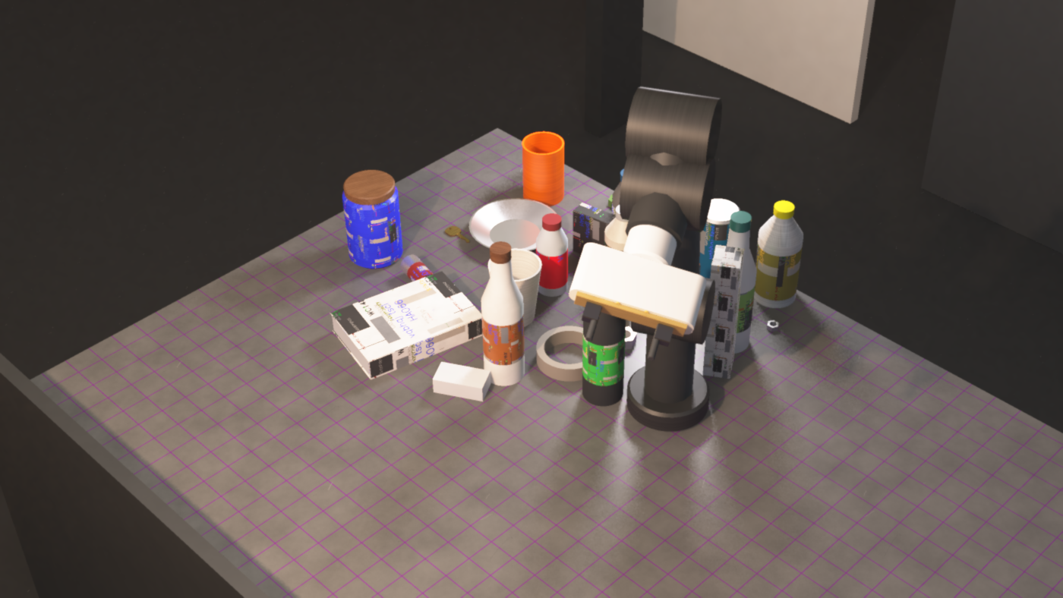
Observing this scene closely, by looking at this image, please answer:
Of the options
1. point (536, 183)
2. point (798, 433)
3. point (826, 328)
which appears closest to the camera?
point (798, 433)

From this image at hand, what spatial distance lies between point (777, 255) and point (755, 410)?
0.258m

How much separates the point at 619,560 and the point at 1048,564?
54.8 cm

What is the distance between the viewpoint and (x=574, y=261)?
2.400 m

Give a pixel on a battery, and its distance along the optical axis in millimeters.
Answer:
(414,268), 2340 millimeters

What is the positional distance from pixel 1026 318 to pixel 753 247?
0.639 m

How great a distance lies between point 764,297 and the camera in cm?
229.6

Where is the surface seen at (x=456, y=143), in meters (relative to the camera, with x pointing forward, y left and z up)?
(3.887, 0.197, 0.410)

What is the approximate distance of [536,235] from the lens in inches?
96.42

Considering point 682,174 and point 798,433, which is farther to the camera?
point 798,433

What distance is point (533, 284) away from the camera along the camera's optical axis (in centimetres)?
222.0

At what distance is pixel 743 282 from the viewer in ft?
7.001

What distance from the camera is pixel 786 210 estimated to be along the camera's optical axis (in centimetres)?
221.1

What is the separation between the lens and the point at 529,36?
432.7 cm

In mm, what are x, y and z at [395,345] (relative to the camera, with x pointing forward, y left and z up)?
(2188, 202, -69)

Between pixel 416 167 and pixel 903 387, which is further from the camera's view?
pixel 416 167

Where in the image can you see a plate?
(509, 222)

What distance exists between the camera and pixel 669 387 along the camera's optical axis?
81.32 inches

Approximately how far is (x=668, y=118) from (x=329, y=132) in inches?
91.77
